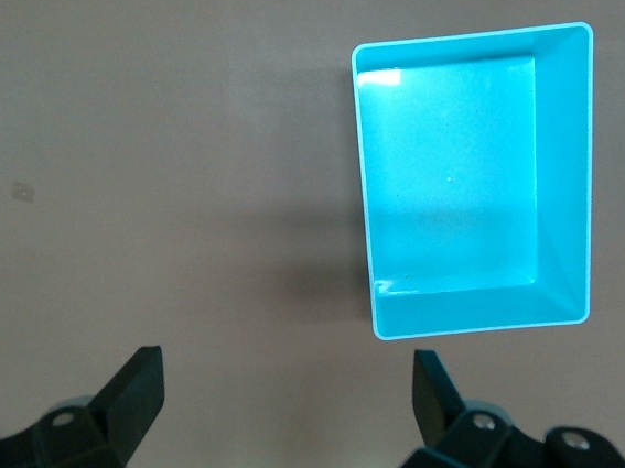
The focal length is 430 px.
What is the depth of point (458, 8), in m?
0.52
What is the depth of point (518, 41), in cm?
47.0
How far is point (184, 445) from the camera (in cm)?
61.8
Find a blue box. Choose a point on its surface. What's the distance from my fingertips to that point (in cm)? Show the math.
Where the fingertips would meet: at (292, 360), depth: about 16.4 cm
Blue box: at (475, 121), depth: about 53.7 cm
Forward = object depth - fingertip depth = 53.7 - 16.4 = 37.3 cm
Right of the fingertips: about 20.7 cm
Down from the fingertips: about -16.6 cm
Straight-line distance = sqrt(forward^2 + right^2 + down^2) = sqrt(37.3^2 + 20.7^2 + (-16.6)^2) = 45.8 cm
